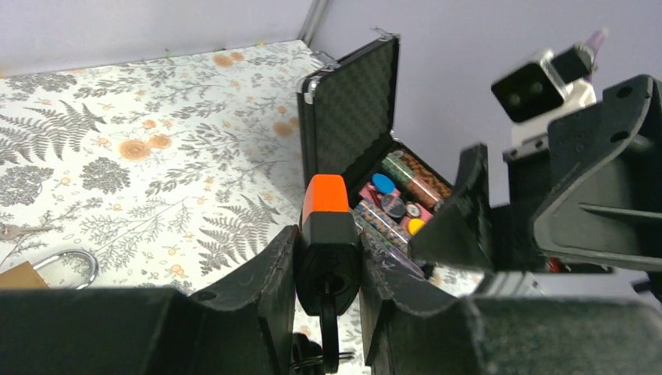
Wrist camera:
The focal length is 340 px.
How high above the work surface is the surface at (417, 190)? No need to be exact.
4 centimeters
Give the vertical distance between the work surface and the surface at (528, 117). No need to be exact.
37 centimeters
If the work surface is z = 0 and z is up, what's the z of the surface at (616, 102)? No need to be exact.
42 centimeters
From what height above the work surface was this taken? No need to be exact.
46 centimeters
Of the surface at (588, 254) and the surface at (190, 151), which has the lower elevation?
the surface at (190, 151)
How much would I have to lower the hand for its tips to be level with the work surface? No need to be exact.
34 centimeters
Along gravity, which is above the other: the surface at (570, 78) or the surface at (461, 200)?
the surface at (570, 78)
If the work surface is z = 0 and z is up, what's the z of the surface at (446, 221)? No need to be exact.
32 centimeters
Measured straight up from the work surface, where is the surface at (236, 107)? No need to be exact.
0 centimeters
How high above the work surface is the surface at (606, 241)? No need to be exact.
39 centimeters
